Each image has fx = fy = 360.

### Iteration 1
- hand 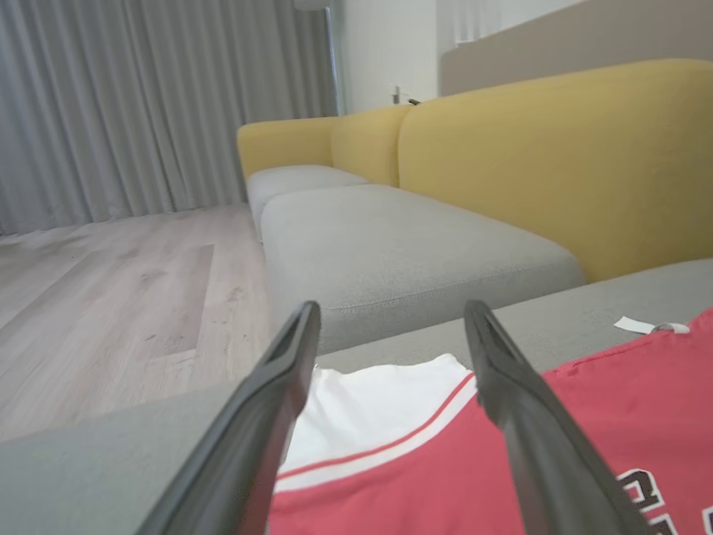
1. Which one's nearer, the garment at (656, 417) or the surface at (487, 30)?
the garment at (656, 417)
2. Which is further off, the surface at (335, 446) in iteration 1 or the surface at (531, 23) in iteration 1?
the surface at (531, 23) in iteration 1

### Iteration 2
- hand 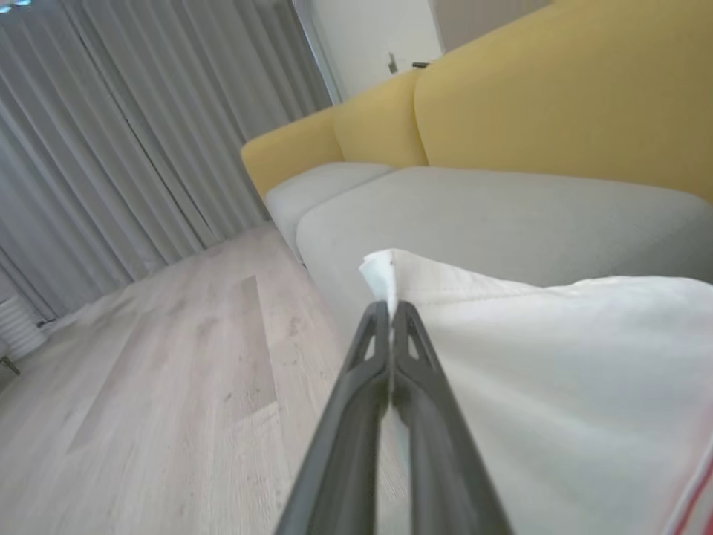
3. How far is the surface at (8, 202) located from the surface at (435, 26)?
about 3248 mm

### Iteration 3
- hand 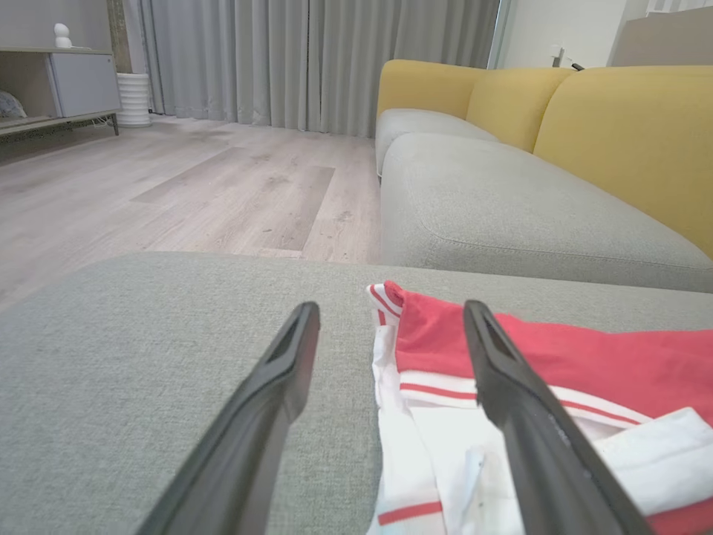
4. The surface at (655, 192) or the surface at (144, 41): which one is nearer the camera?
the surface at (655, 192)
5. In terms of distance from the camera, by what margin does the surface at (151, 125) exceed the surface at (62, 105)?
about 895 mm
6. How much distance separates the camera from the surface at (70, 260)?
about 1044 mm
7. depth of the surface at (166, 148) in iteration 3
about 2324 mm
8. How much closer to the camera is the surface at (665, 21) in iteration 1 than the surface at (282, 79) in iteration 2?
2435 mm
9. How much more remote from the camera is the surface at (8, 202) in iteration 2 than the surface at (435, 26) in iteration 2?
about 1298 mm
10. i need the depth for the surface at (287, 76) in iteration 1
about 3320 mm
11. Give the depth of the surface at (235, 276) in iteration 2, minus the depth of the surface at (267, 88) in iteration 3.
-1136 mm
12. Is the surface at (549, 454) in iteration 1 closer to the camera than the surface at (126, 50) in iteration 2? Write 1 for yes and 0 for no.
1
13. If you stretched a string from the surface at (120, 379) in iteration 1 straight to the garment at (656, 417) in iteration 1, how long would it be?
about 1157 mm
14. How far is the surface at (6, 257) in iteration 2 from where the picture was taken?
about 2906 mm
